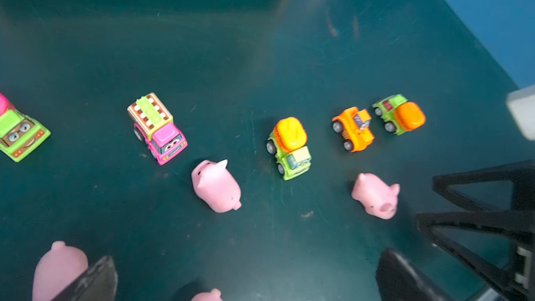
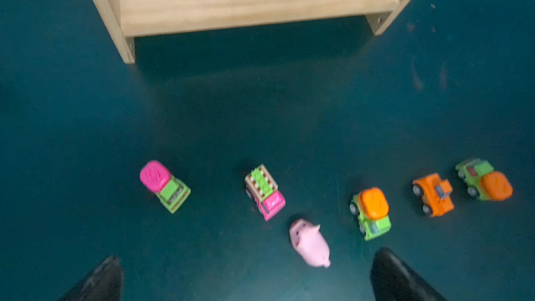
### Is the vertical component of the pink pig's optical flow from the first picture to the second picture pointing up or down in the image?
down

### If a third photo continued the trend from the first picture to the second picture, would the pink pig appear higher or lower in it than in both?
lower

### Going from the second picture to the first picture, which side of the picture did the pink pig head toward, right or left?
left

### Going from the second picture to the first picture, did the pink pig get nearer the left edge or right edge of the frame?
left edge

